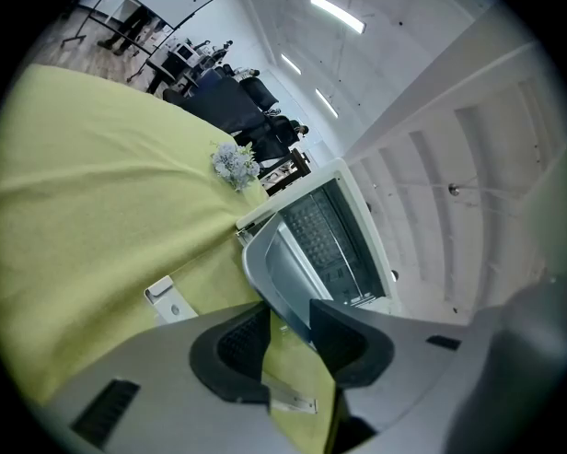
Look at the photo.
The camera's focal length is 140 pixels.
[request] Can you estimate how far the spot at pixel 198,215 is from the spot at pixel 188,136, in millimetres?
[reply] About 271 millimetres, straight-line.
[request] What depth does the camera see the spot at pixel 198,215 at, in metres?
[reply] Around 0.247 metres.
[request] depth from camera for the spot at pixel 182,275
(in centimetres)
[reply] Its depth is about 16.6 centimetres.
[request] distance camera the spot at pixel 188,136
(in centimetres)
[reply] Approximately 31.8 centimetres.
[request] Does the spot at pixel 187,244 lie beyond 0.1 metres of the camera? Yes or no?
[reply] Yes.
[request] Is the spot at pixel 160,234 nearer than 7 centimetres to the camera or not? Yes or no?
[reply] No.
